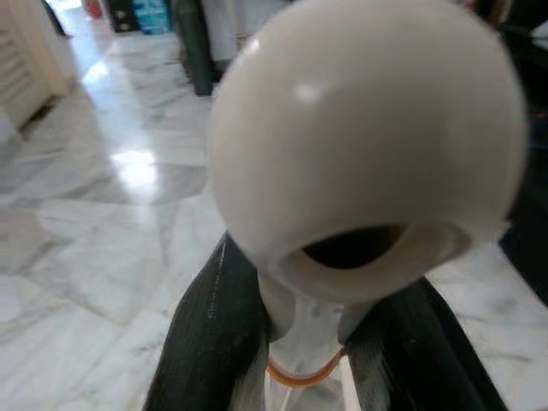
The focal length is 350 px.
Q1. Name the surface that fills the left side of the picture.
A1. a shiny marble-look tiled floor

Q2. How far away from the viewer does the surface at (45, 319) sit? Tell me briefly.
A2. The depth of the surface at (45, 319) is 0.954 metres.

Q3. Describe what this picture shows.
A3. A glossy cream-coloured rounded object with a dark oval opening is held up close between two dark gripper fingers, above a shiny white and grey marble-look floor with blurry items in the background.

